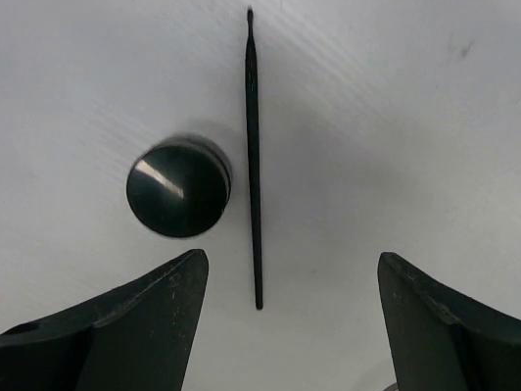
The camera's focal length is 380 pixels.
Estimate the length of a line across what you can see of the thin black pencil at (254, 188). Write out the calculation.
Actual size ≈ 16.0 cm
Endpoints: (249, 8), (258, 309)
Apparent size = √((258 - 249)² + (309 - 8)²) = 301 px
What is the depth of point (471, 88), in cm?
19.9
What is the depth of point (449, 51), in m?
0.192
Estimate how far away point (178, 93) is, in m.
0.186
